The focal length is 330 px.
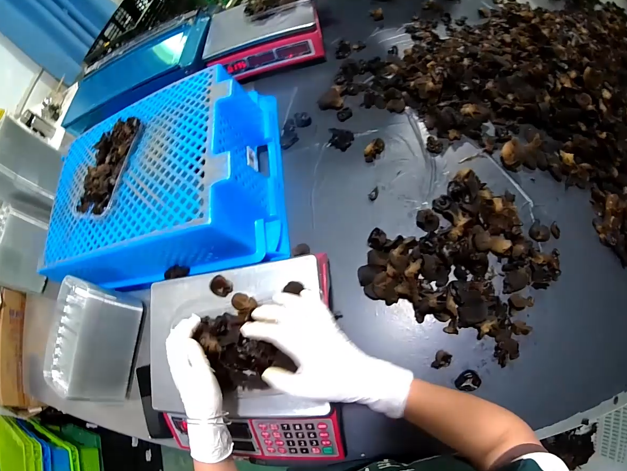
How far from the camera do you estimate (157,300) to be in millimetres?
487

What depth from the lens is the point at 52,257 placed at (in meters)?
0.526

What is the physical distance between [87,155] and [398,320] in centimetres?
73.5

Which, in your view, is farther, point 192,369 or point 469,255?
point 469,255

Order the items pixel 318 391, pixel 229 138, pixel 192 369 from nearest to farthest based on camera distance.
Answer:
pixel 318 391
pixel 192 369
pixel 229 138

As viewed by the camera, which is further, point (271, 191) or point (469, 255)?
point (271, 191)

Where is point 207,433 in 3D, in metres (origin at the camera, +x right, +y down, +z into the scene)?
(-0.121, 0.238, 0.324)

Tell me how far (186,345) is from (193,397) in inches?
2.61

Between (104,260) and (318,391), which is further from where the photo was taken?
(104,260)

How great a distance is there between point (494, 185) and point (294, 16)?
0.566m

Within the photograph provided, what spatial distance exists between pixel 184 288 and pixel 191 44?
0.591 metres

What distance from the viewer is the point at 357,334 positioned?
0.502 meters

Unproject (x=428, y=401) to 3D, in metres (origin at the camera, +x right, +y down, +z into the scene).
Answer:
(0.113, 0.156, 0.269)

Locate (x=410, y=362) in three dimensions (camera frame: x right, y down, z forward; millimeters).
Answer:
(152, 192, 459)

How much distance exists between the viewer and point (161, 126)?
0.546 meters

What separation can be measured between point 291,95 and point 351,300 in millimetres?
480

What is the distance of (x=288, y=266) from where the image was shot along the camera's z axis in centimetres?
45.5

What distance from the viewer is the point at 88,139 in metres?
0.621

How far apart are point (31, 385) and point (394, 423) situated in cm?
110.5

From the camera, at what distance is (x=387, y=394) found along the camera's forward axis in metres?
0.296

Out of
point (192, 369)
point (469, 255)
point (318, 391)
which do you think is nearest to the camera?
point (318, 391)

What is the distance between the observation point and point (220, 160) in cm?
47.5

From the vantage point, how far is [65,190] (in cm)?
58.5
